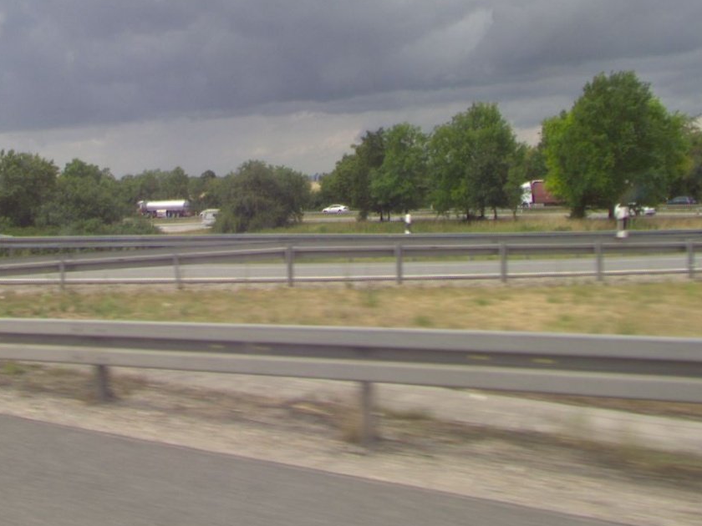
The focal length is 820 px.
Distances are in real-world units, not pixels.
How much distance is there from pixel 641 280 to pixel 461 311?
6.28 metres

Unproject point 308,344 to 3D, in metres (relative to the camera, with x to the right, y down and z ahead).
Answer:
(-0.50, 0.86, 9.32)

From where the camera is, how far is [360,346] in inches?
370

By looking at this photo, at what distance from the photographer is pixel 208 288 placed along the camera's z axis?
14.3m

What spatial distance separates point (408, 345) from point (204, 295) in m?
4.58

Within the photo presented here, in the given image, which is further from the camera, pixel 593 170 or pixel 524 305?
pixel 593 170

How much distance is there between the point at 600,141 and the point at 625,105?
343cm

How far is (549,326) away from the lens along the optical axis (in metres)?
10.6

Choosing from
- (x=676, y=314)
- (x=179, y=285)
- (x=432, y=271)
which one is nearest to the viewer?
(x=676, y=314)

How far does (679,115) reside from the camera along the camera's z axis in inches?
3193

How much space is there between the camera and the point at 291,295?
43.5ft

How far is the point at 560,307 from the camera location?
12.6m

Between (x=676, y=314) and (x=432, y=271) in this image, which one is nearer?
(x=676, y=314)

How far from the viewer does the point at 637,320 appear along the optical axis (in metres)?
11.5

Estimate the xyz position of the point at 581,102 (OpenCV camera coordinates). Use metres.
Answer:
(19.59, -13.72, 76.51)

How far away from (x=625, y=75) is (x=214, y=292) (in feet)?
222

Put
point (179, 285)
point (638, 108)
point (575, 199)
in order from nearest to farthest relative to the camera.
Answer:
1. point (179, 285)
2. point (638, 108)
3. point (575, 199)

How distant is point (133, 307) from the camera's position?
1162 centimetres

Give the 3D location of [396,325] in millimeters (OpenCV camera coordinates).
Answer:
(514, 726, 10538)

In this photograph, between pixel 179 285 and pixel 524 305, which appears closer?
pixel 524 305

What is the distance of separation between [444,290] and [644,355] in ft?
18.5

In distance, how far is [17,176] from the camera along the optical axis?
74.5 m

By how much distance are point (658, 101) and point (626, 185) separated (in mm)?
13064
